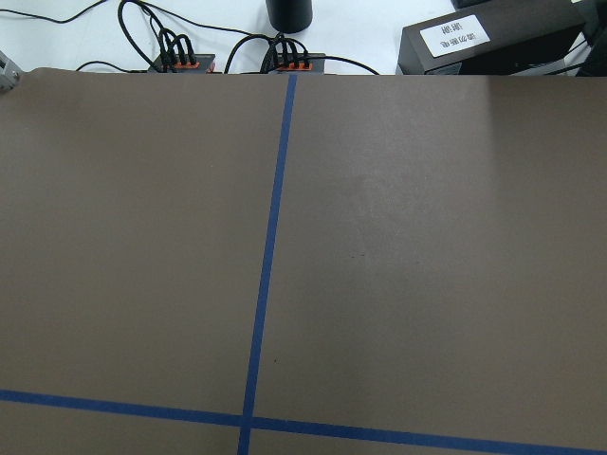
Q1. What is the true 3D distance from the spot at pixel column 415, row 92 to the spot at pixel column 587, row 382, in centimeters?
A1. 35.1

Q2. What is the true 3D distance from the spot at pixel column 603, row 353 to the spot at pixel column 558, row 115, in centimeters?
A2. 26.1

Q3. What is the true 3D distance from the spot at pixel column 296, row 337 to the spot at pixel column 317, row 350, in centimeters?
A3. 2.4

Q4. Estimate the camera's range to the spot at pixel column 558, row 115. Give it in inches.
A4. 19.5

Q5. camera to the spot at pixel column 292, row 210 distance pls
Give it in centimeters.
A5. 48.4

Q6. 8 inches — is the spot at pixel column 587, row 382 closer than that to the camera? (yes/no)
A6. no

